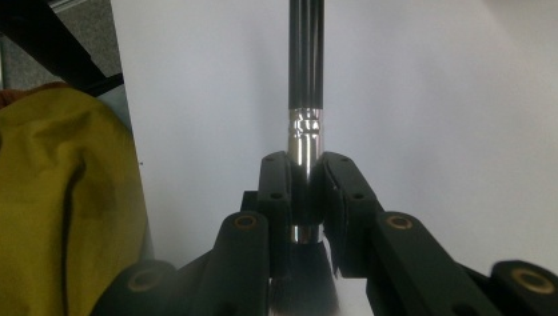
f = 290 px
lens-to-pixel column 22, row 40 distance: 357 mm
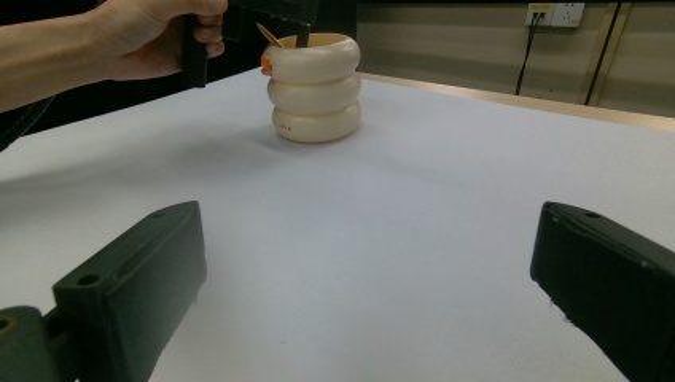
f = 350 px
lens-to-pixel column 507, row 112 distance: 410 mm
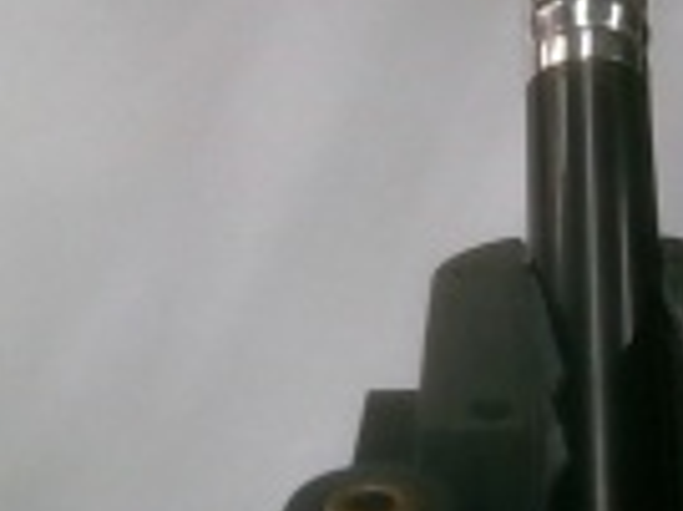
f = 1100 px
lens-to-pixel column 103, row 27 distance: 298 mm
